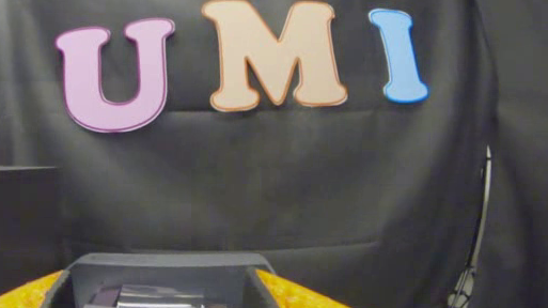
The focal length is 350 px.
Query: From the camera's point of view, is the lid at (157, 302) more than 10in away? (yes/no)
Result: Yes
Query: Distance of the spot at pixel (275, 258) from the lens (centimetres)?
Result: 79.0cm
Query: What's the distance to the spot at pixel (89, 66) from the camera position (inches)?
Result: 27.8in
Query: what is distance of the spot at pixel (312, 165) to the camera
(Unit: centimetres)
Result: 81.3cm
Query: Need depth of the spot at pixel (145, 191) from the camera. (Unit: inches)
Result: 28.7in
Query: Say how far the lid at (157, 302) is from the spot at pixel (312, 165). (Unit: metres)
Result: 0.491m
